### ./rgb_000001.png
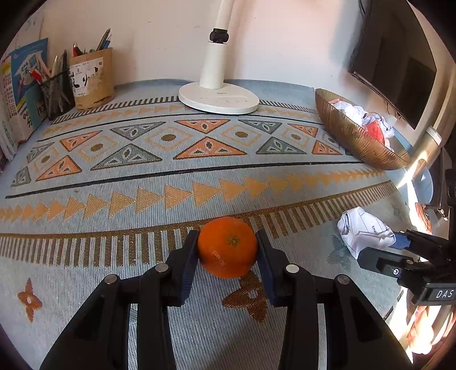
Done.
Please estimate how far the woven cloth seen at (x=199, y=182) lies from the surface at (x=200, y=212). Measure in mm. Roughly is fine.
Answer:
34 millimeters
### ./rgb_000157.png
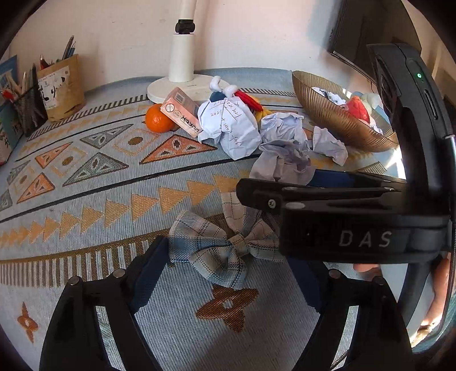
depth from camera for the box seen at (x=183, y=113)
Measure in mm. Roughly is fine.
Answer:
173 millimeters
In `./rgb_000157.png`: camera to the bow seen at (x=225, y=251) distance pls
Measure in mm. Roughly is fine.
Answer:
111 millimeters
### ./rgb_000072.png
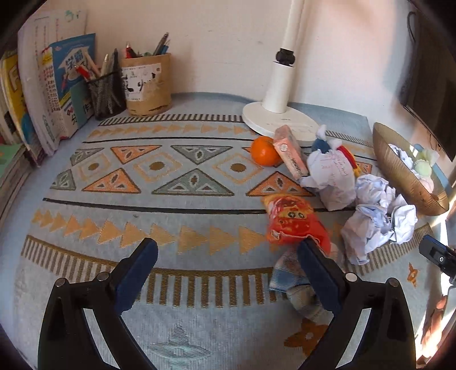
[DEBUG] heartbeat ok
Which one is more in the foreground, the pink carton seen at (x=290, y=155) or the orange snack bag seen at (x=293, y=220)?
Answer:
the orange snack bag
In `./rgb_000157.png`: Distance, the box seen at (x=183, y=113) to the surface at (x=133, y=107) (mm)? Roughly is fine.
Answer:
133 millimeters
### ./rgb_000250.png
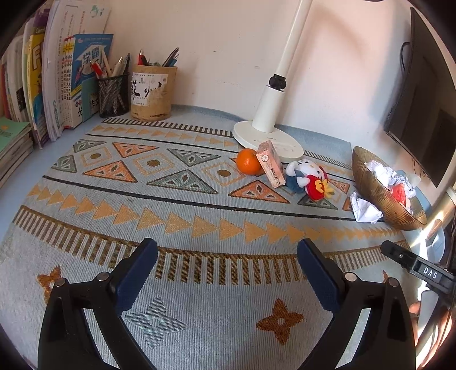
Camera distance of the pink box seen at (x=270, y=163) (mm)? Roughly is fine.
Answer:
223 millimeters
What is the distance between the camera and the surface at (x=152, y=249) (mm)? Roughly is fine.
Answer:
93 millimeters
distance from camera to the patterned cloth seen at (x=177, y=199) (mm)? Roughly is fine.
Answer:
188 millimeters
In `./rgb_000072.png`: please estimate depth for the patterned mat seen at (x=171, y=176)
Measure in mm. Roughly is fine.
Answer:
191 millimeters
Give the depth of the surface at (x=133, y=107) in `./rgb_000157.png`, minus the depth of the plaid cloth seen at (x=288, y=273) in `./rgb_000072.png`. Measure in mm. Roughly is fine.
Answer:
117 millimeters
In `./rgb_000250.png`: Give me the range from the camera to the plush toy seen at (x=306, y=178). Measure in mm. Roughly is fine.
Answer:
227 millimeters
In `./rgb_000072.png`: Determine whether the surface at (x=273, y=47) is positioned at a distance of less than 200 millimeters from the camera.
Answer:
no
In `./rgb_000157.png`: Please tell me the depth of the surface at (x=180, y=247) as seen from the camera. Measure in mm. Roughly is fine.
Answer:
111 millimeters
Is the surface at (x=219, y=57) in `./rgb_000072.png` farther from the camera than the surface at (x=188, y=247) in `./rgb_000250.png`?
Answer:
yes
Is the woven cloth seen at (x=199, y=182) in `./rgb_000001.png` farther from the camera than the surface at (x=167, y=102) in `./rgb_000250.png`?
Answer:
no
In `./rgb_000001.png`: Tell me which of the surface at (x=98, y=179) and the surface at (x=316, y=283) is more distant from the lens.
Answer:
the surface at (x=98, y=179)
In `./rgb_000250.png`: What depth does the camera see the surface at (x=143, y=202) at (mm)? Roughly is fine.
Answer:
173 millimeters
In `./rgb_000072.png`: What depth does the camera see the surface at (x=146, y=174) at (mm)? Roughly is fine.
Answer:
190 millimeters
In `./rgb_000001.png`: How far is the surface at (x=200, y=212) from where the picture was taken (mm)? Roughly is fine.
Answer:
146 millimeters
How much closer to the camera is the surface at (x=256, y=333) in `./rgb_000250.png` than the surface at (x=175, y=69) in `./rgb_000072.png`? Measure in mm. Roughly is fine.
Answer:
200 millimeters
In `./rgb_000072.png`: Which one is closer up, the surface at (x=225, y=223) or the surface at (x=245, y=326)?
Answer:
the surface at (x=245, y=326)
